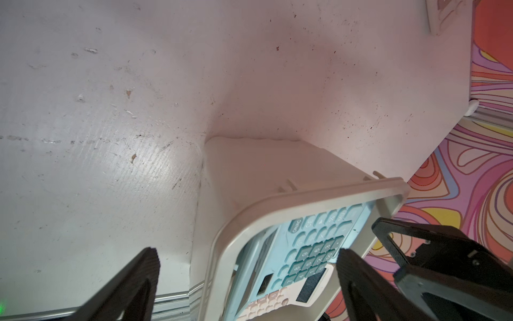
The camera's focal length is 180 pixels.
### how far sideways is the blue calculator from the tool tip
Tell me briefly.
Around 2.9 cm to the right.

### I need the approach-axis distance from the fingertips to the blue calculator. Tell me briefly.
4.6 cm along the approach axis.

